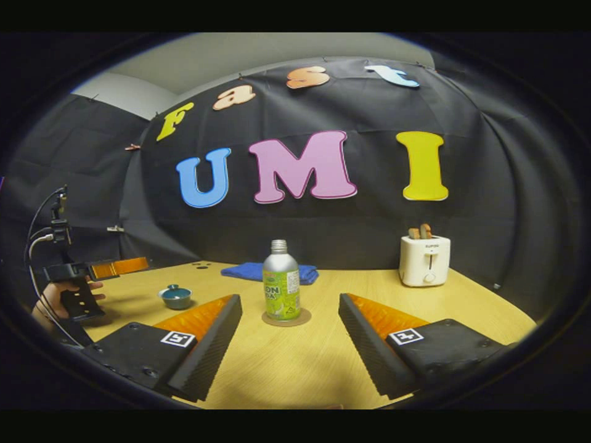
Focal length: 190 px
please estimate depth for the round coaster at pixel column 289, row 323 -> 30 cm
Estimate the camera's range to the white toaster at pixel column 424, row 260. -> 39 cm
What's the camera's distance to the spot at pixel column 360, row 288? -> 46 cm
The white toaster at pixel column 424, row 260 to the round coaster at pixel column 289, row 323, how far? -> 38 cm
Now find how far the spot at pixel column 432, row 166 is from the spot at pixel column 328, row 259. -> 57 cm
